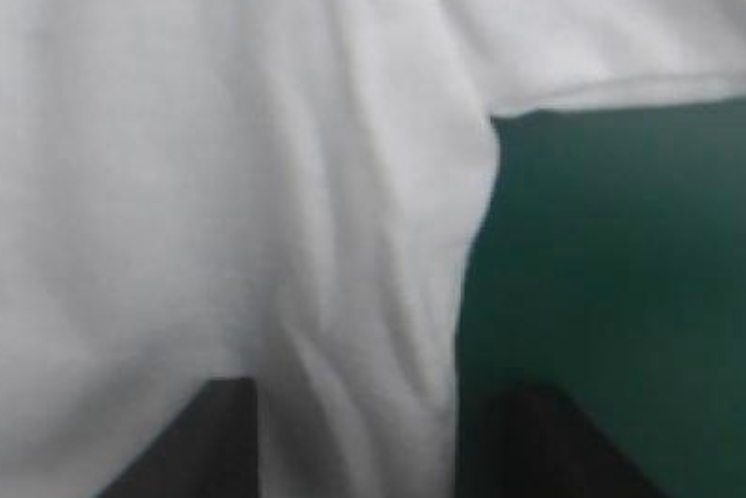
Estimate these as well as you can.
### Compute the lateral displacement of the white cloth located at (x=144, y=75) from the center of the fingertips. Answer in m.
0.027 metres left, approximately.

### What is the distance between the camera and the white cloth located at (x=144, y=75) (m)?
It's about 0.105 metres away.

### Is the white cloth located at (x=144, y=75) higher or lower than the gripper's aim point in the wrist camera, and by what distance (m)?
Nudge it 0.050 metres up.

